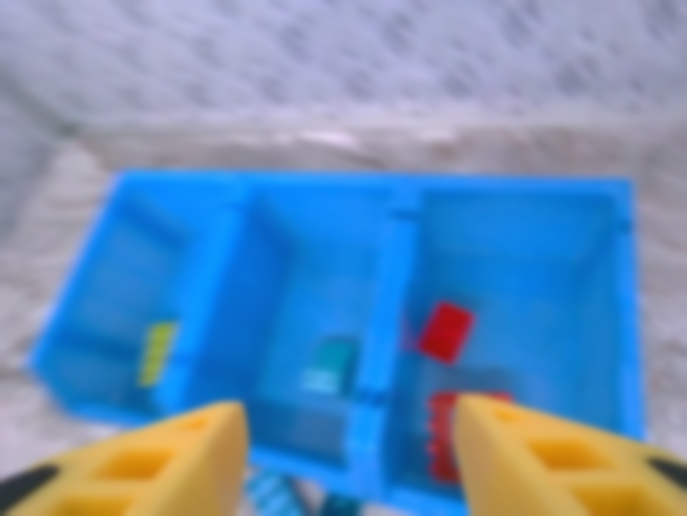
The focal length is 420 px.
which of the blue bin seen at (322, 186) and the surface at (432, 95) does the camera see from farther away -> surface at (432, 95)
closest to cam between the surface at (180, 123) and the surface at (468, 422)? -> surface at (468, 422)
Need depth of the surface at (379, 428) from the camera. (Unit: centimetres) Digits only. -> 26
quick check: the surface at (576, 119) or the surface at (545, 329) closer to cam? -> surface at (545, 329)
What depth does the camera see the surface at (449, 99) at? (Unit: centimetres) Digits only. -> 49
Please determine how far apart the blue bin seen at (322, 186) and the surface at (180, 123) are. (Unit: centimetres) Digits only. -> 38
